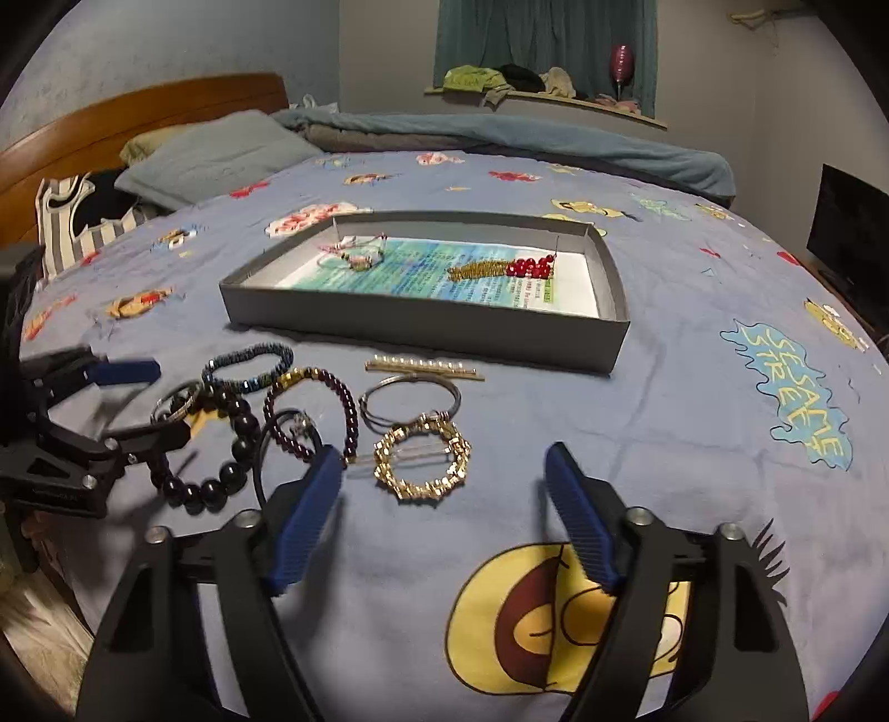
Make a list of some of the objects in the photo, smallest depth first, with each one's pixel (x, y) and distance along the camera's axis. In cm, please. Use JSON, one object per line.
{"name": "gold beaded bracelet", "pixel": [435, 490], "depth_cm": 12.8}
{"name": "black beaded bracelet", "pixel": [212, 495], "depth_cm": 12.9}
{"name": "silver bangle", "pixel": [370, 419], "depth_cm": 16.0}
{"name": "blue beaded bracelet", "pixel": [255, 384], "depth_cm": 18.3}
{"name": "dark red beaded bracelet", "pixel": [288, 380], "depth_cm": 18.5}
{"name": "pearl hair clip", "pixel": [381, 363], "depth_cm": 19.4}
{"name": "gray box", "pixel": [250, 298], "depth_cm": 22.1}
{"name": "blue pillow", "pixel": [232, 152], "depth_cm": 77.0}

